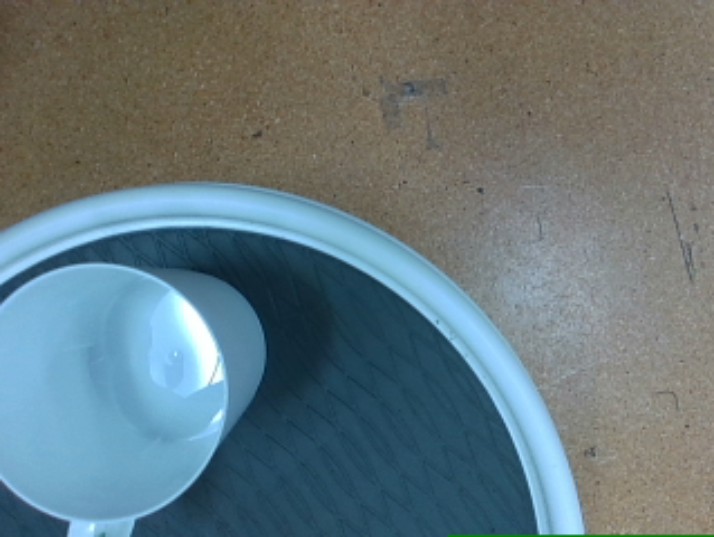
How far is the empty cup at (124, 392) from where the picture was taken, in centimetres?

Around 26.2 centimetres.

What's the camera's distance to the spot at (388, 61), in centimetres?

Around 44.9 centimetres.

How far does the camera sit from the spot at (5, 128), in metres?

Around 0.456 metres.

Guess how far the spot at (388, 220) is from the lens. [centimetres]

Around 44.5 centimetres.

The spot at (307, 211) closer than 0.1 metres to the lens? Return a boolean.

False

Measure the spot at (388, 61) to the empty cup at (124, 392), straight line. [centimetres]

Around 28.3 centimetres.

